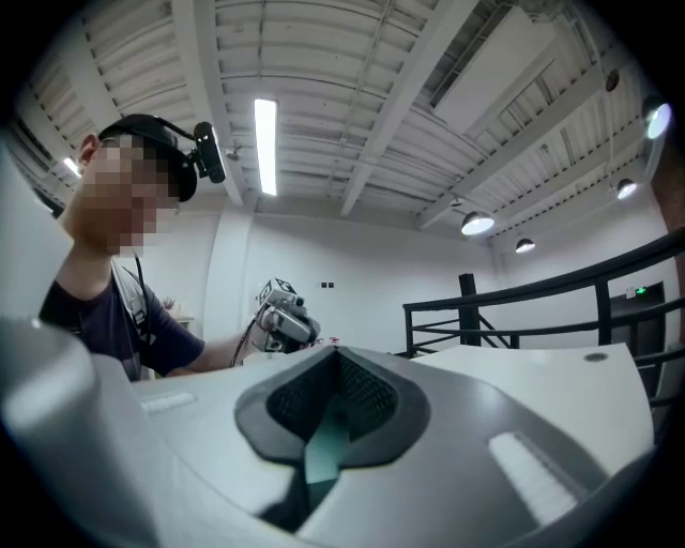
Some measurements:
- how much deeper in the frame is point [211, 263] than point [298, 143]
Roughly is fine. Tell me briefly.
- Around 44 cm deeper.
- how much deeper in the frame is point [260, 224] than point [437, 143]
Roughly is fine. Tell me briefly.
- Around 94 cm deeper.
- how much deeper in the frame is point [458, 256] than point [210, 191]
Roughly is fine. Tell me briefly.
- Around 111 cm deeper.
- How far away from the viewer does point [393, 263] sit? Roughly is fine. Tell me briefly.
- The depth is 305 cm.
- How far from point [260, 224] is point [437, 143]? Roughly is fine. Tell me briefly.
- They're about 308 cm apart.
